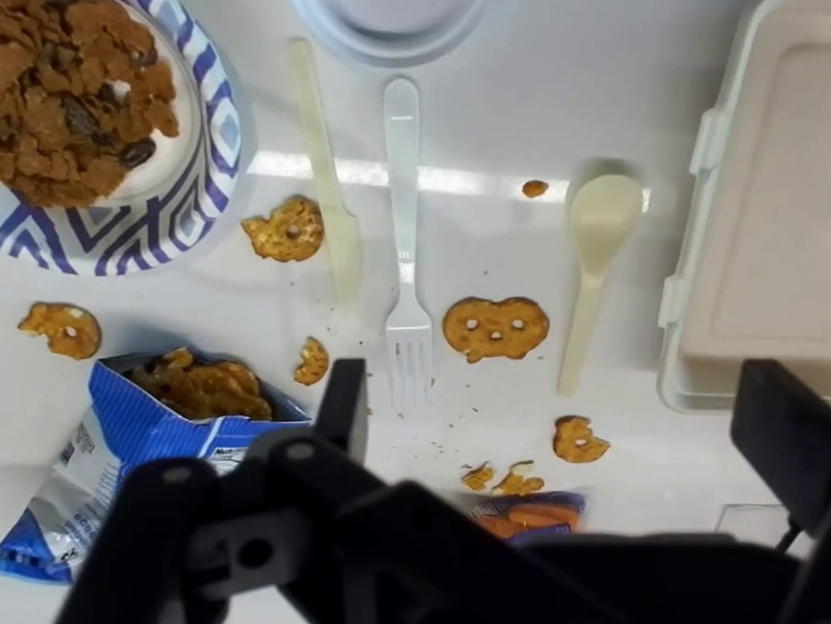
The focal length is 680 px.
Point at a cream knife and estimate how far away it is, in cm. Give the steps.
Position in the image: (330, 185)
Edges: (303, 39), (356, 312)
Size in pixels = sqrt((356 - 303)^2 + (312 - 39)^2) = 278 px
Real size ≈ 14.6 cm
Depth = focal length * real size / size in pixels = 680 * 14.6 / 278 = 35.7 cm
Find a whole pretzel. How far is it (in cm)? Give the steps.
Position in the image: (497, 328)
Edges: (442, 330), (548, 330)
Size in pixels = 548 - 442 = 106 px
Real size ≈ 6.2 cm
Depth = focal length * real size / size in pixels = 680 * 6.2 / 106 = 39.8 cm
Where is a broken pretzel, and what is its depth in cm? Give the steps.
Position in the image: (580, 439)
Edges: (552, 439), (603, 439)
Size in pixels = 603 - 552 = 51 px
Real size ≈ 3.3 cm
Depth = focal length * real size / size in pixels = 680 * 3.3 / 51 = 44.0 cm
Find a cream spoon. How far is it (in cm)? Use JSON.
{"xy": [601, 232], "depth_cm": 36.5}
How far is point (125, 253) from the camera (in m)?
0.332
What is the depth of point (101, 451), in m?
0.409
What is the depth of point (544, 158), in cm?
34.7
